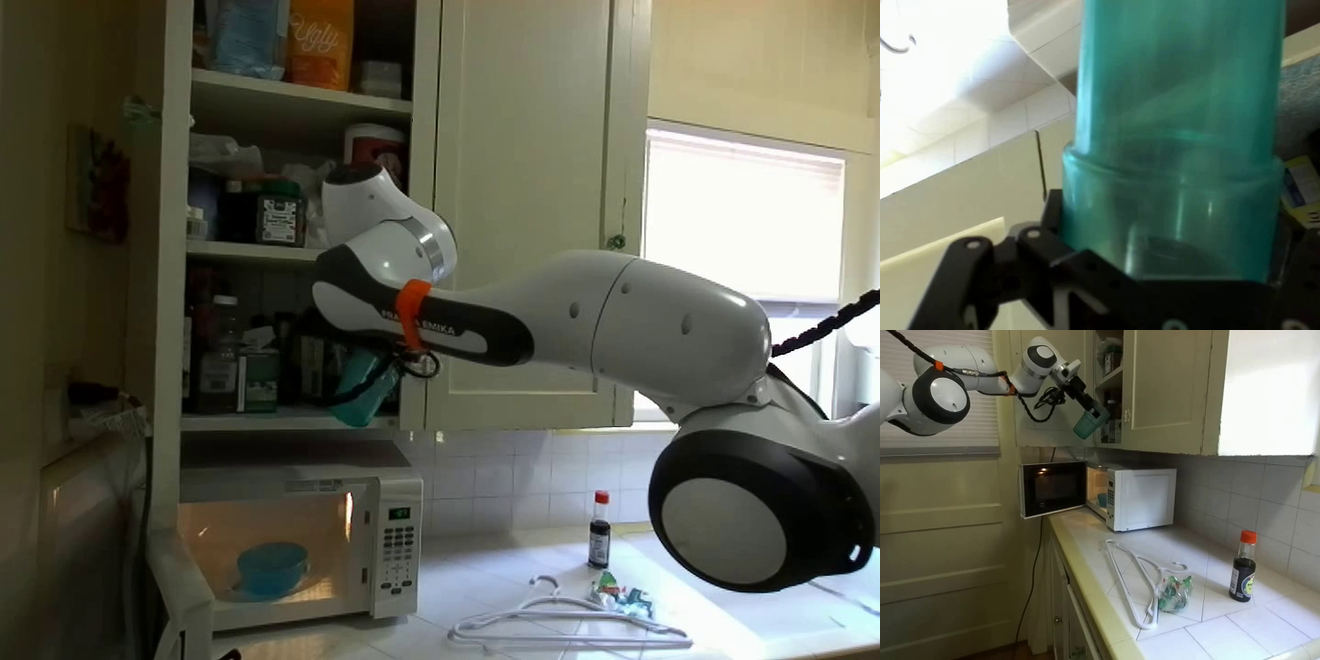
Quick one: depth of the point at column 1074, row 178, in centimeters? Just the number. Answer: 14.2
Quick one: depth of the point at column 992, row 270, in centimeters? Just the number. Answer: 10.6
Quick one: depth of the point at column 886, row 73, in centimeters? Just the number. Answer: 63.1
Quick one: depth of the point at column 1125, row 110, in centimeters? Just the number. Answer: 14.1
